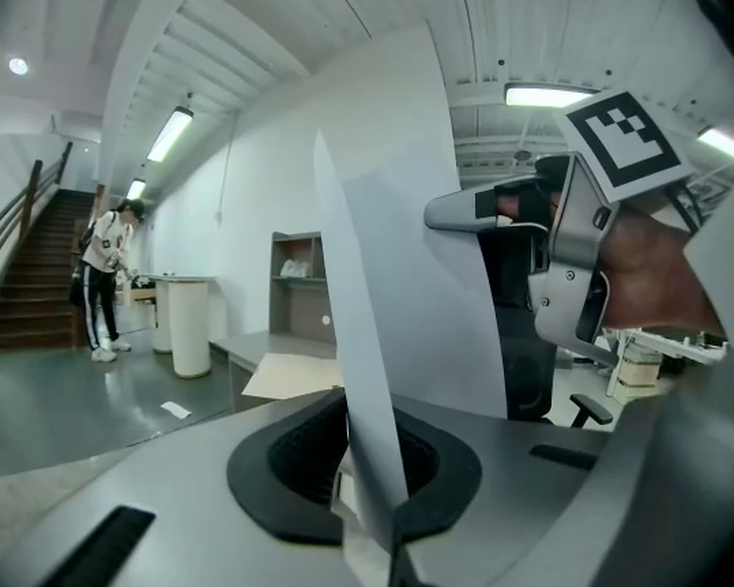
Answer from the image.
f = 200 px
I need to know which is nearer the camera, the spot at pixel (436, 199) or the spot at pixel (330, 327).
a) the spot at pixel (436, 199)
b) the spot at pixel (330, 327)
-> a
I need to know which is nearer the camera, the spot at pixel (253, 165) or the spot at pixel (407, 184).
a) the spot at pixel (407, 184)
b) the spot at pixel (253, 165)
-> a
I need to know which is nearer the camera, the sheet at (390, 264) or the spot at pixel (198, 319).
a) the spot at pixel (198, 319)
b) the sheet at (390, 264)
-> b
